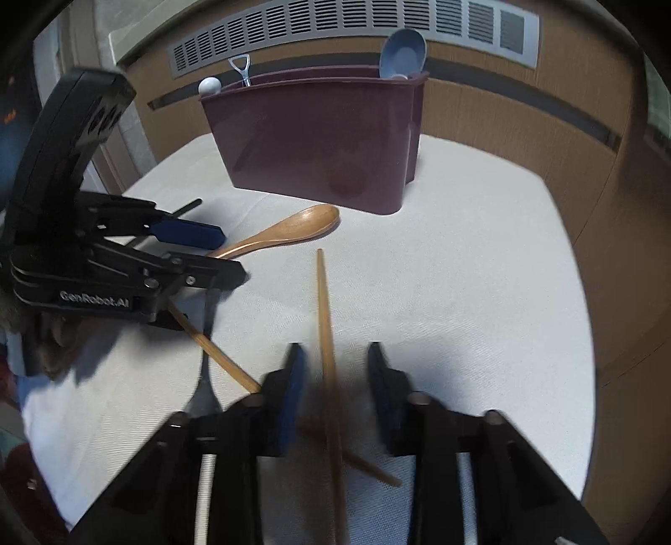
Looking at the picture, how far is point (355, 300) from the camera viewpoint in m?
0.147

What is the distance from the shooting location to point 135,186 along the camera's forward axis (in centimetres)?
30.4

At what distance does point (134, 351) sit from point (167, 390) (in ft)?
0.147

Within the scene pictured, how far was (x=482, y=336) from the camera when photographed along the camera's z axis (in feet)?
0.409

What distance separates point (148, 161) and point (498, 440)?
0.796 metres

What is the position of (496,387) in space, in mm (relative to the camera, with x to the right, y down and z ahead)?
(83, 53, 106)

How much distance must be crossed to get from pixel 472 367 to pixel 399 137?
14.2 centimetres

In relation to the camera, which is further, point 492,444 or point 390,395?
point 390,395

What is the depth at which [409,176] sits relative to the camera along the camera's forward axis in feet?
0.679

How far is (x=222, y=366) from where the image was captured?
0.409 feet

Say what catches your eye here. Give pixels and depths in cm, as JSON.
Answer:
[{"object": "chopstick", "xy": [323, 301], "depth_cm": 14.8}]

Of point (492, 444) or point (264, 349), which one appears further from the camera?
point (264, 349)

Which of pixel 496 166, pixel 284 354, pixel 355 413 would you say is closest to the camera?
pixel 355 413

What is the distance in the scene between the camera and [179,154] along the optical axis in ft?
1.148

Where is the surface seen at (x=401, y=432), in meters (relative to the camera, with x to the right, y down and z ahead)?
(0.019, 0.042, 0.064)

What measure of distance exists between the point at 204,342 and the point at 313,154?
0.147 meters

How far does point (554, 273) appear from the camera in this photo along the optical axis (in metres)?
0.144

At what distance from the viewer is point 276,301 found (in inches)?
5.92
